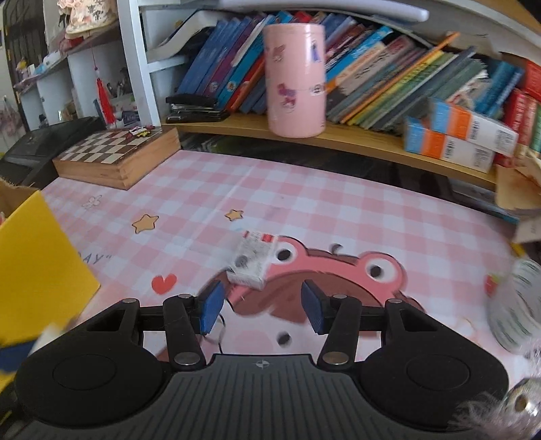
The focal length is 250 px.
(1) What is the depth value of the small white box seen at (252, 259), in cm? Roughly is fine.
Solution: roughly 21 centimeters
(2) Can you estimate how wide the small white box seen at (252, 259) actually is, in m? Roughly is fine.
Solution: roughly 0.03 meters
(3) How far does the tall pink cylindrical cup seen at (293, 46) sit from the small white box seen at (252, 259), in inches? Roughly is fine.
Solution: roughly 10 inches
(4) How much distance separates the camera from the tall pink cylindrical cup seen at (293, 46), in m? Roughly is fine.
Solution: roughly 0.25 meters
